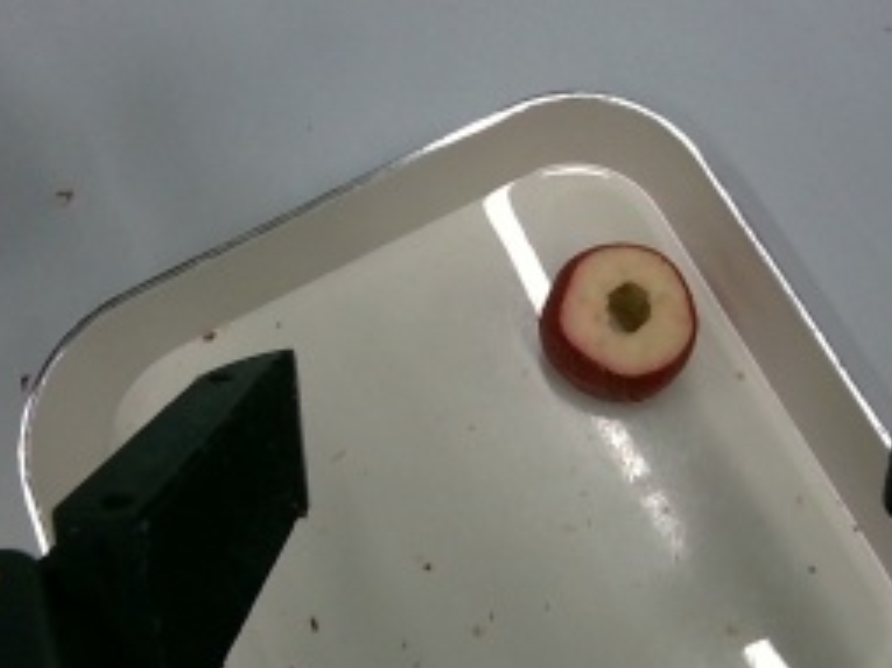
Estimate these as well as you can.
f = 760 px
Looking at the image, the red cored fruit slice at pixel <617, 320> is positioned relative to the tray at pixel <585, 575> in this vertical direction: up.
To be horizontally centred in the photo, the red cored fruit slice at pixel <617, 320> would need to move left.
